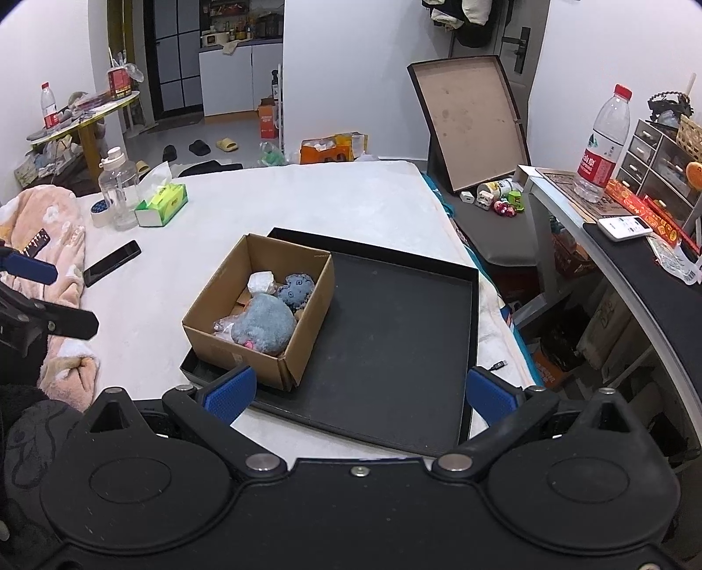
In this photo, of point column 121, row 298 and point column 546, row 279, the more distant one is point column 546, row 279.
Of point column 199, row 85 and point column 504, row 185, the camera is closer to point column 504, row 185.
From the look of it, point column 390, row 380 is 47 cm from the camera.
Point column 411, row 177 sits 91 cm from the camera.
